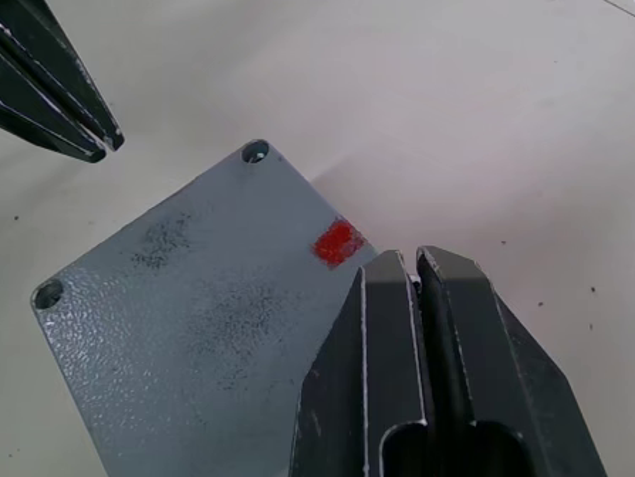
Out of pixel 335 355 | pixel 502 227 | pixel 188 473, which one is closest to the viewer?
pixel 335 355

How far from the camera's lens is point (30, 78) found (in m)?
0.12

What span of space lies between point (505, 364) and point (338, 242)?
0.206ft

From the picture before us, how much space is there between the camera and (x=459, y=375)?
0.06 meters

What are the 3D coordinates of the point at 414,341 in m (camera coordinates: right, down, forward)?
(0.012, 0.013, 0.068)

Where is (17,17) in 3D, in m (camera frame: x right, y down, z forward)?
(-0.061, -0.045, 0.120)

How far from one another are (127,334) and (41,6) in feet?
0.23

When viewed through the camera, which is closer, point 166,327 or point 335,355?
point 335,355

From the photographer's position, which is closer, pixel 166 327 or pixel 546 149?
pixel 166 327

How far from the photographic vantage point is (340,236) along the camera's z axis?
0.12 metres

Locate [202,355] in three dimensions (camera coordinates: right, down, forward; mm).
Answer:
(-23, 24, 115)

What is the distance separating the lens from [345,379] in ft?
0.21

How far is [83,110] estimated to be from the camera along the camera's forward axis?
11.9cm

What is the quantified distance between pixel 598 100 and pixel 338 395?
17.4cm

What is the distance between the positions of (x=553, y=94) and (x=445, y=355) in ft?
0.54

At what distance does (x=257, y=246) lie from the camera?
0.417 feet

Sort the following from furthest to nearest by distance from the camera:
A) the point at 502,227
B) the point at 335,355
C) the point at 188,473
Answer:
the point at 502,227
the point at 188,473
the point at 335,355

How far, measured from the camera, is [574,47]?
0.21 m

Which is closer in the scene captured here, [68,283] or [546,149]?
[68,283]

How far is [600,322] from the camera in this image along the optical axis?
14.7cm

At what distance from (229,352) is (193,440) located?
0.69 inches

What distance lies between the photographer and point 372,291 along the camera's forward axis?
7.7cm
